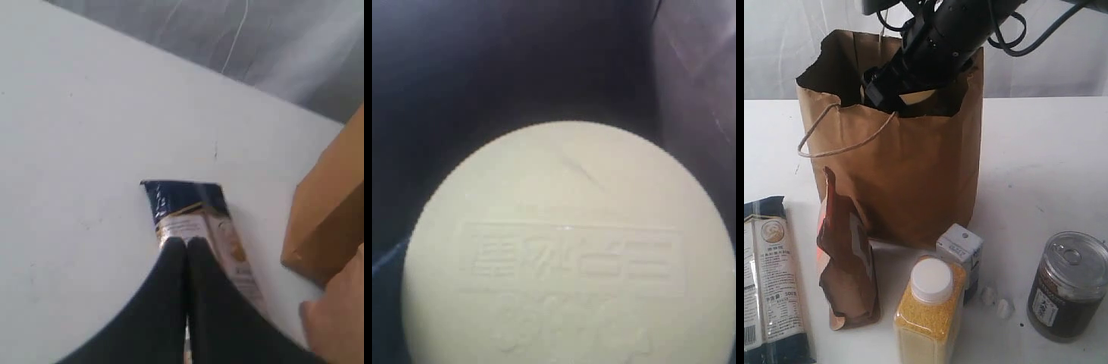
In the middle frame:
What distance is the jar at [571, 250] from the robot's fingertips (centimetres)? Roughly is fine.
approx. 5 cm
